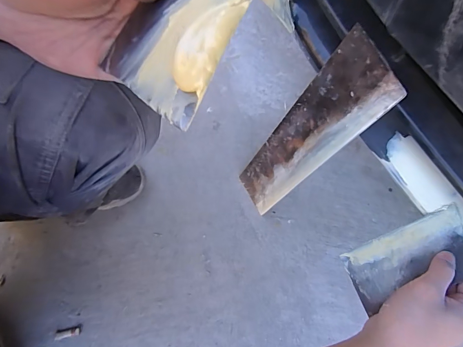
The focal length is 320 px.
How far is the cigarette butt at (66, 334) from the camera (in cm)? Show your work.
Edge pixels: (54, 336), (81, 329)
Actual size ≈ 4.9 cm
Size in the image = sqrt((81 - 54)^2 + (336 - 329)^2) = 28 px
Distance = focal length * actual size / size in the image = 320 * 4.9 / 28 = 56.0 cm
